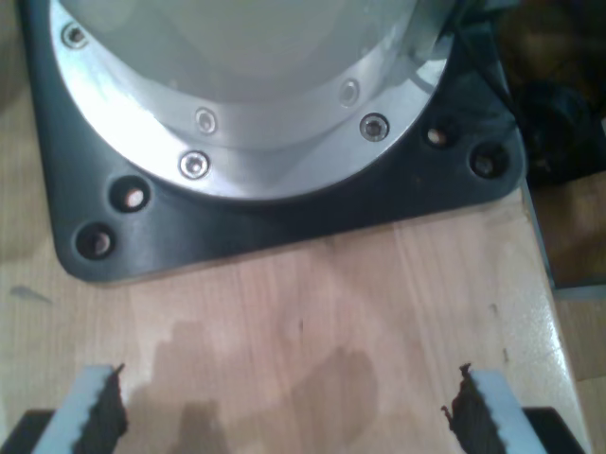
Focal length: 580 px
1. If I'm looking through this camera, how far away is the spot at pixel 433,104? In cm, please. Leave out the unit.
18.4
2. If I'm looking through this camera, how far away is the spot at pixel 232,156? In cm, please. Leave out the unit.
16.8
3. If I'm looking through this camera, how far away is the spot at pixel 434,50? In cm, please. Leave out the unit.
17.2
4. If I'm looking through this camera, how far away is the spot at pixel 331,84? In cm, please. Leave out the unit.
15.0
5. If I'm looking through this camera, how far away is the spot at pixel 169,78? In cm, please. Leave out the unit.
13.7
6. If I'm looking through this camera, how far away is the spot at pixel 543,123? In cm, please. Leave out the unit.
18.2
